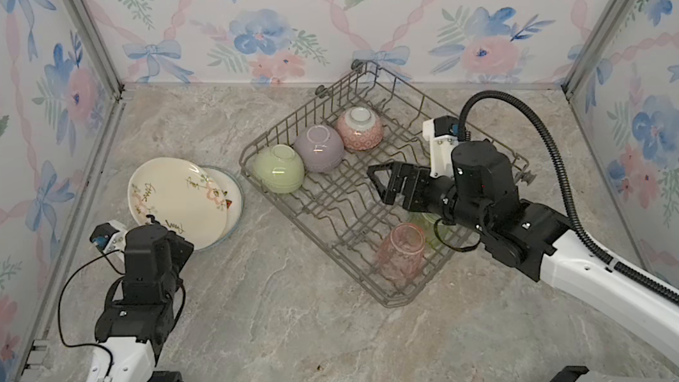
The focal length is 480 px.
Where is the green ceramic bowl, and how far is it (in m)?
(279, 168), 0.986 m
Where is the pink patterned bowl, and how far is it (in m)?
(360, 127), 1.078 m
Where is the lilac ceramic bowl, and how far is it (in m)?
(318, 148), 1.046 m
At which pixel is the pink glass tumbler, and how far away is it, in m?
(401, 253), 0.846 m
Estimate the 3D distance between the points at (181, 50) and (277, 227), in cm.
51.7
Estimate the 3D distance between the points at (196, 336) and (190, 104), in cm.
56.8
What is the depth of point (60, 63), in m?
1.019
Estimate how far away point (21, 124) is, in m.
0.873
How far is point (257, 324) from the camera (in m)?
0.856
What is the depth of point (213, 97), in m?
1.208
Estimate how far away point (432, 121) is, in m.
0.718
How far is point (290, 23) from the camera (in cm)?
112.6
